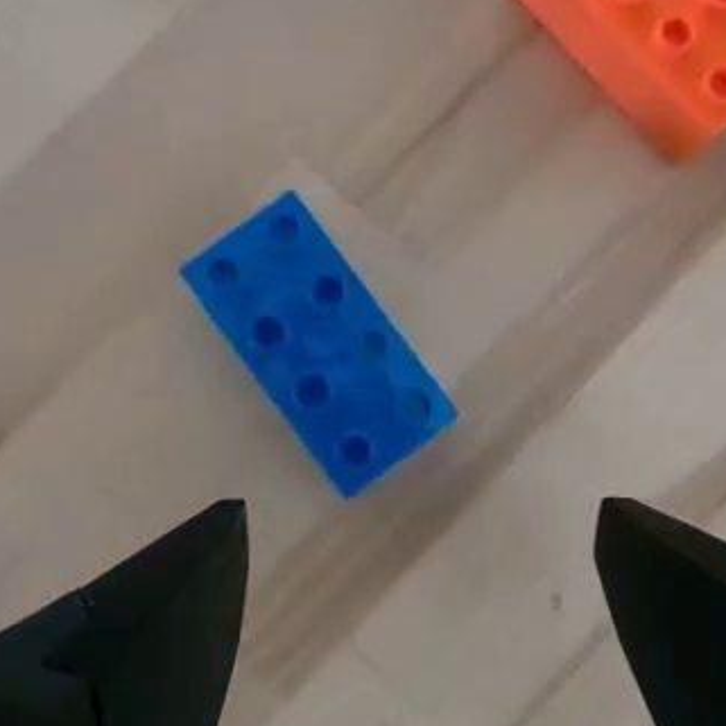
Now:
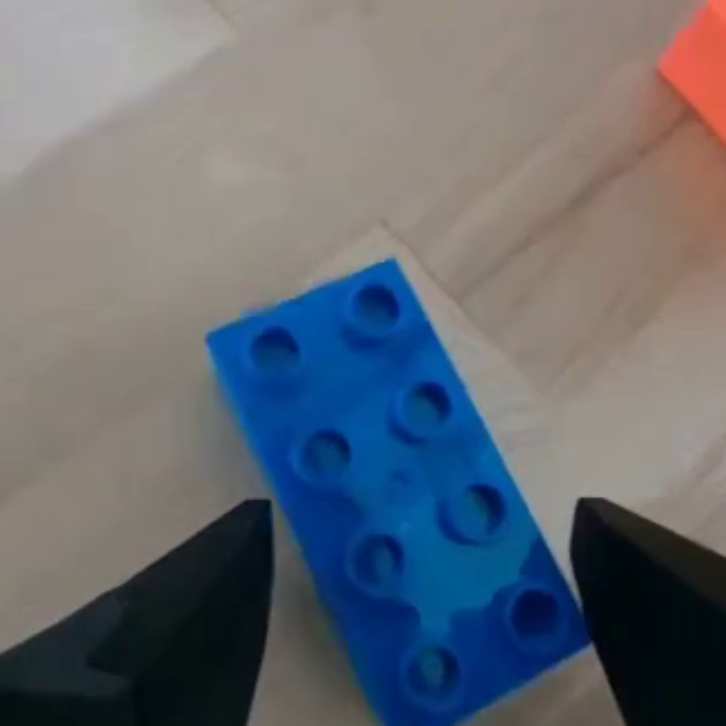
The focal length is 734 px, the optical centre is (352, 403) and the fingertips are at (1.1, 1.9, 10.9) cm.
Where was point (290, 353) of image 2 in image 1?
[232, 276]
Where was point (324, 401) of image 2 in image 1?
[260, 299]
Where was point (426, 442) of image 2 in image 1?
[332, 314]
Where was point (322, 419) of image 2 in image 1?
[261, 311]
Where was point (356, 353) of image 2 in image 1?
[275, 264]
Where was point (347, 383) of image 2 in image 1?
[272, 285]
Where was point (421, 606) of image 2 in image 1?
[343, 412]
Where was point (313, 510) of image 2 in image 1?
[267, 368]
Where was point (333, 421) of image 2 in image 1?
[268, 311]
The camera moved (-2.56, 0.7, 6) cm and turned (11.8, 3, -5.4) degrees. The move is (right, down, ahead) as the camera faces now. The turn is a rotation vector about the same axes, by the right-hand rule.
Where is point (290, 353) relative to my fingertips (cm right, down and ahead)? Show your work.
Same point in image 1: (232, 276)
Lens distortion: small
With the camera's turn undone = (232, 276) rotated by (-11.8, -3, 5.4) degrees = (200, 415)
Shift in x = 200 - 290 = -90 px
Pixels from centre = 200 - 352 = -152 px
Depth = (focal length * move right - pixels from centre * move ahead) / shift = (734 * (-2.56) - (-152) * 6) / (-90) = (-1879.04 - (-912)) / (-90) = -967.04 / (-90) = 10.7 cm
Right of the camera = (x - centre x) * depth / focal length = (290 - 352) * 10.7 / 734 = -0.9 cm
Down from the camera = (y - centre y) * depth / focal length = (353 - 403) * 10.7 / 734 = -0.7 cm
From the fingertips = (right, down, depth) - fingertips = (-0.9, -0.7, 10.7) - (1.1, 1.9, 10.9) = (-2.0, -2.6, -0.2) cm
Would the fingertips close on that exact spot? no
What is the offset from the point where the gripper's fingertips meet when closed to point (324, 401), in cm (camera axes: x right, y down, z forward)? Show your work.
Same point in image 1: (260, 299)
Lens distortion: small
With the camera's turn undone = (260, 299) rotated by (-11.8, -3, 5.4) degrees = (225, 441)
Shift in x = 225 - 324 = -99 px
Pixels from centre = 225 - 352 = -127 px
Depth = (focal length * move right - pixels from centre * move ahead) / shift = (734 * (-2.56) - (-127) * 6) / (-99) = (-1879.04 - (-762)) / (-99) = -1117.04 / (-99) = 11.3 cm
Right of the camera = (x - centre x) * depth / focal length = (324 - 352) * 11.3 / 734 = -0.4 cm
Down from the camera = (y - centre y) * depth / focal length = (401 - 403) * 11.3 / 734 = 0.0 cm
From the fingertips = (right, down, depth) - fingertips = (-0.4, 0.0, 11.3) - (1.1, 1.9, 10.9) = (-1.5, -1.9, 0.4) cm
Would the fingertips close on that exact spot? maybe
